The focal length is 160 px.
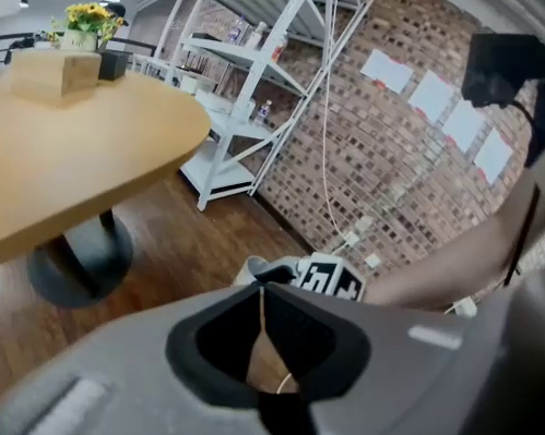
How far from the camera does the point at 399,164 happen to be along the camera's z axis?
0.858 metres

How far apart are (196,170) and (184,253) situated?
590 mm

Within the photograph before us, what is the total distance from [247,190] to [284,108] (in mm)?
754

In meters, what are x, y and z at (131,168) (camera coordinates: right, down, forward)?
(-0.140, -0.048, 0.126)

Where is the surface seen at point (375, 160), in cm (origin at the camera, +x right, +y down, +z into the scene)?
(65.2, -34.4, 92.7)

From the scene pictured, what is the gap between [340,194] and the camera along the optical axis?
1.105 metres

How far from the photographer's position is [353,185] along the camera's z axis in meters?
1.043

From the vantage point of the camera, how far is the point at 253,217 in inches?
51.00

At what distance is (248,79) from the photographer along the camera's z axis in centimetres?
58.2

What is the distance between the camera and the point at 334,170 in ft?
3.530

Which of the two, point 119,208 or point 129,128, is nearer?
point 129,128

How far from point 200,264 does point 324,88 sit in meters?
1.355

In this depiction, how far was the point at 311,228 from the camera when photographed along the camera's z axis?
128.9cm

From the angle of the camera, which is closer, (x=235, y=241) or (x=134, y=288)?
(x=134, y=288)

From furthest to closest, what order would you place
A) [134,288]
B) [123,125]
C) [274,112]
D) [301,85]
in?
[274,112] > [301,85] > [134,288] > [123,125]

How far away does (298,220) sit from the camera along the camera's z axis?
1.331m

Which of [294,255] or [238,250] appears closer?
[238,250]

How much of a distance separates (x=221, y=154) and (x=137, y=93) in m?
0.550

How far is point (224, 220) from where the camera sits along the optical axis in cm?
110.1

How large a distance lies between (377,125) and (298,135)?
0.536 meters

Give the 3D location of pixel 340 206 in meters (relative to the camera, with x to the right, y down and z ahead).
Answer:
(0.476, -0.072, 1.128)

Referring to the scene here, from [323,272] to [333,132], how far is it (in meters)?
1.076

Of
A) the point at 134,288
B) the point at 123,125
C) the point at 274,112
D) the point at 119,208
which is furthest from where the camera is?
the point at 274,112
